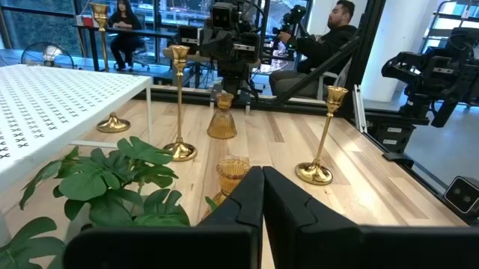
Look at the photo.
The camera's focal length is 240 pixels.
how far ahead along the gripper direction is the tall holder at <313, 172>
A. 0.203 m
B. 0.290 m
B
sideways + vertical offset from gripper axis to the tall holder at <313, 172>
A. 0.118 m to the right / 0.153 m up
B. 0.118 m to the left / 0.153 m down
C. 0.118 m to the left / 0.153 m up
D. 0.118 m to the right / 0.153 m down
D
